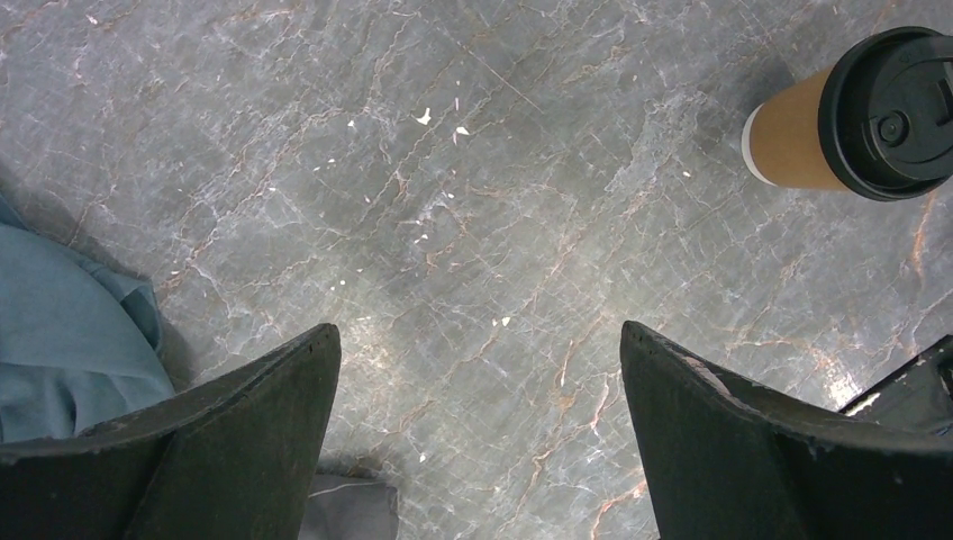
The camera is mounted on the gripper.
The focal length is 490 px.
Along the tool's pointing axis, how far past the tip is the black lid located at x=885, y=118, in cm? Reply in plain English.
The forward offset of the black lid located at x=885, y=118 from the gripper's fingertips along the approach axis is 13.1 cm.

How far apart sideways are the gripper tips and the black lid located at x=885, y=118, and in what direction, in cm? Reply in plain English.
The left-right offset of the black lid located at x=885, y=118 with respect to the end effector is 20.4 cm to the right.

